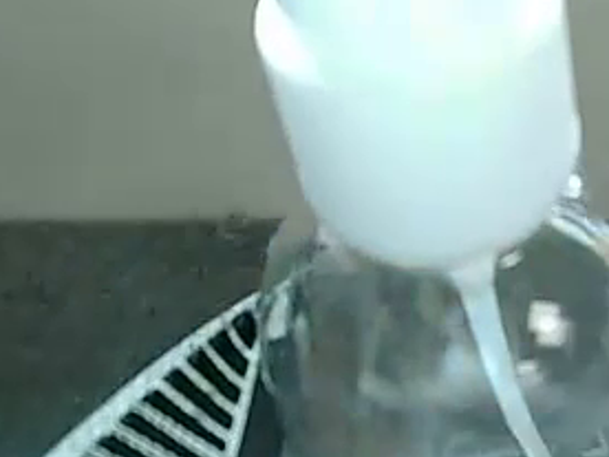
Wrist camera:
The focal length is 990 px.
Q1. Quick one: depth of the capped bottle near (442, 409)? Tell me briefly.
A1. 10.0 cm or so.

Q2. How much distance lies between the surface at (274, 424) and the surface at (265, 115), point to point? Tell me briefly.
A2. About 26.7 cm.

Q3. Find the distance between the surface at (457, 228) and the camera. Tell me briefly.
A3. That's 8.6 cm.

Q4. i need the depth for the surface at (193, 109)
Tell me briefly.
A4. 37.1 cm.

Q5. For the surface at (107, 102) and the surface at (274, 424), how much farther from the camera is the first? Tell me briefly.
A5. Estimated 25.6 cm.

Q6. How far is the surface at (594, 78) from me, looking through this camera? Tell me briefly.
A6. It's about 35.2 cm away.

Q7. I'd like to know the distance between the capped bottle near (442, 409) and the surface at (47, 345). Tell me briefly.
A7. That's roughly 30.9 cm.

